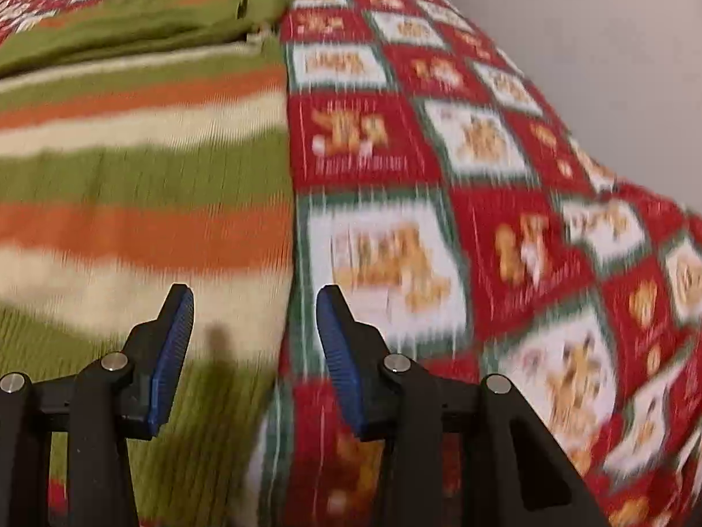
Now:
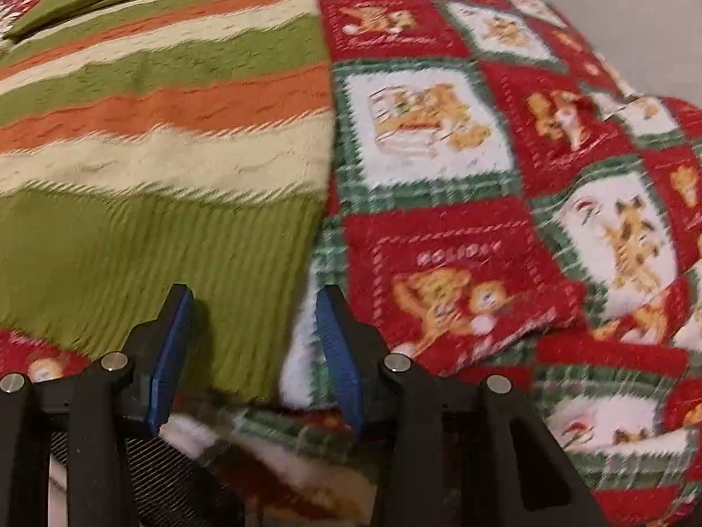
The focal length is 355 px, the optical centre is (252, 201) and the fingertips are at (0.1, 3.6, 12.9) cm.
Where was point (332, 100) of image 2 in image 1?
[292, 246]
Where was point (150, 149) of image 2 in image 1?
[106, 283]
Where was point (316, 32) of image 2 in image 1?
[281, 150]
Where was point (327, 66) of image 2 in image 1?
[289, 198]
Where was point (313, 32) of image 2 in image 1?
[278, 149]
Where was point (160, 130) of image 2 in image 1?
[115, 261]
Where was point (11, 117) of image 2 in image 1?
out of view
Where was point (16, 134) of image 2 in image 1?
out of view
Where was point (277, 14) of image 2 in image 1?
[242, 117]
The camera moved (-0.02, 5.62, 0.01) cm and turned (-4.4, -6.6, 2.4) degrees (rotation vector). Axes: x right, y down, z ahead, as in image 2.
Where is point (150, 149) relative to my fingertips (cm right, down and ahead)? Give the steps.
Same point in image 1: (106, 283)
Lens distortion: too large to triangulate
Depth ≈ 17.1 cm
Right of the camera ≈ -5.1 cm
Down from the camera ≈ -2.6 cm
From the fingertips = (right, down, depth) - fingertips = (-5.1, -2.6, 17.1) - (0.1, 3.6, 12.9) = (-5.2, -6.2, 4.2) cm
Between the fingers? no
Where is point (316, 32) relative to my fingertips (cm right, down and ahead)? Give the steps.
Same point in image 1: (281, 150)
Lens distortion: too large to triangulate
Depth ≈ 18.7 cm
Right of the camera ≈ 3.7 cm
Down from the camera ≈ -9.8 cm
From the fingertips = (right, down, depth) - fingertips = (3.7, -9.8, 18.7) - (0.1, 3.6, 12.9) = (3.6, -13.4, 5.8) cm
Between the fingers? no
